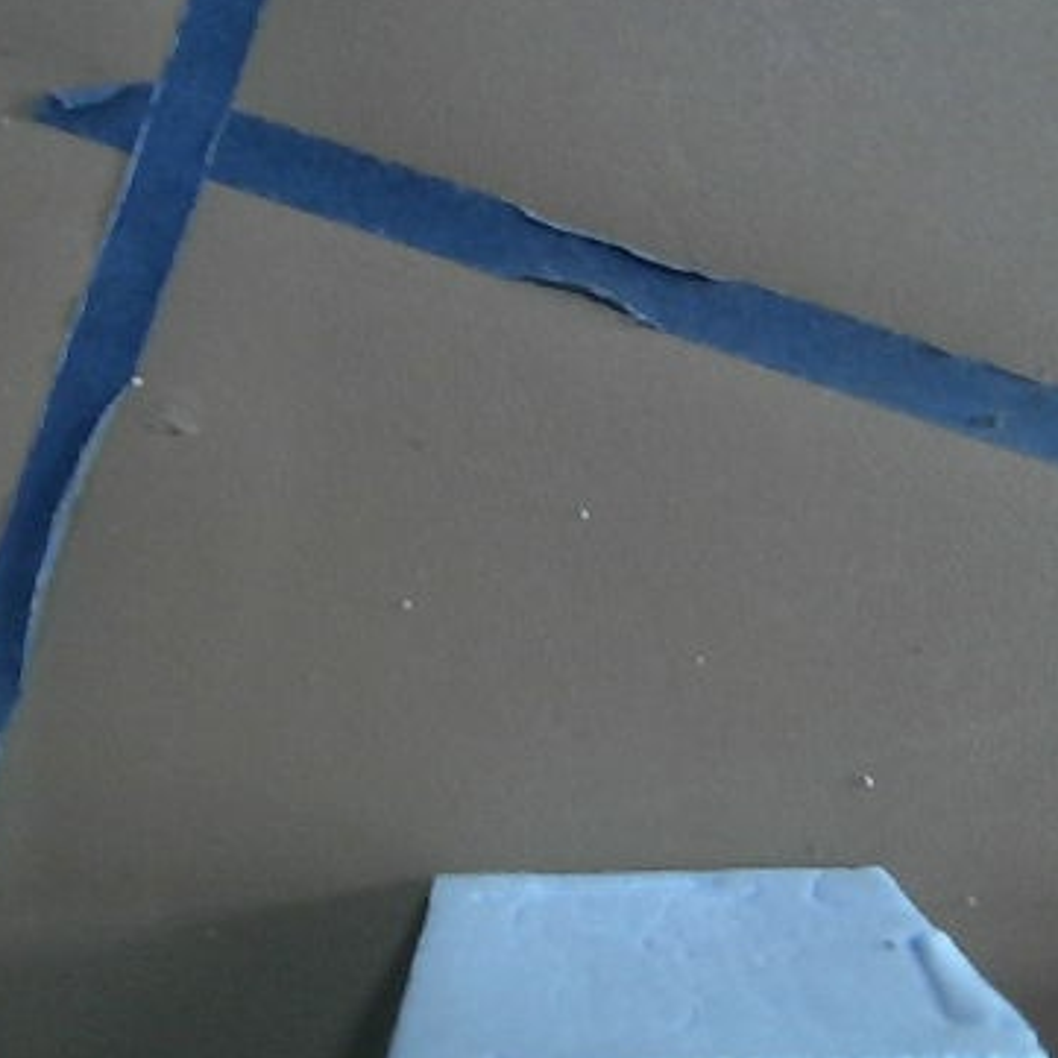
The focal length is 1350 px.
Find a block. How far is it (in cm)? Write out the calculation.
Position in the image: (660, 1024)
Opposite edges: (400, 1022), (1021, 1022)
Size in pixels = 1021 − 400 = 621 px
Physical size ≈ 5.9 cm
Distance from the camera = focal length × physical size / size in pixels = 1350 × 5.9 / 621 = 12.8 cm
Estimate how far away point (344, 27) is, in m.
0.177
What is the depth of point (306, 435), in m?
0.177
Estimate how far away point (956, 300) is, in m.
0.179
